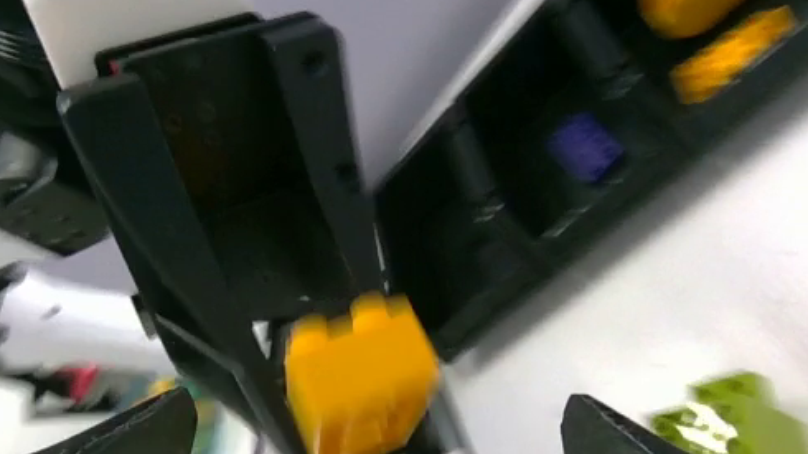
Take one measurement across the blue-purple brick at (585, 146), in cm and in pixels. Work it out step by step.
Actual size ≈ 4.6 cm
Opposite edges: (562, 168), (606, 128)
Size in pixels = √((606 - 562)² + (168 - 128)²) = 59 px
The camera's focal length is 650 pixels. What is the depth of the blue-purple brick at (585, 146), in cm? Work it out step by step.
Distance from the camera = focal length · actual size / size in pixels = 650 · 4.6 / 59 = 50.7 cm
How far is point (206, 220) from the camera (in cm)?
20.3
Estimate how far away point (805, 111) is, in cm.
38.7
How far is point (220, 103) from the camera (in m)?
0.181
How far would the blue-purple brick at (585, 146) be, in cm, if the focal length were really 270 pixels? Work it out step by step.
Distance from the camera = focal length · actual size / size in pixels = 270 · 4.6 / 59 = 21.1 cm
